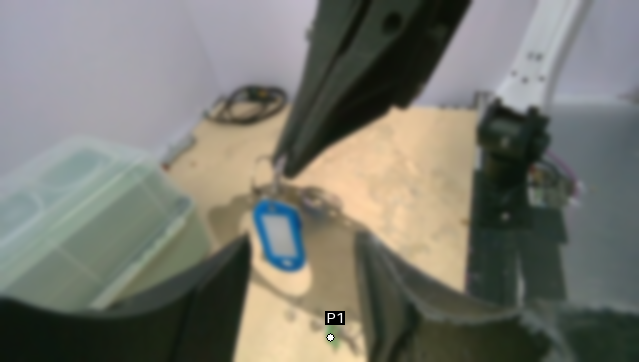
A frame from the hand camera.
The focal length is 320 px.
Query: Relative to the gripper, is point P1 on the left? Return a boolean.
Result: False
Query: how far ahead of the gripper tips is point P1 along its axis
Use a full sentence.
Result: In the gripper's forward direction, the gap from the tips to point P1 measures 0.047 metres.
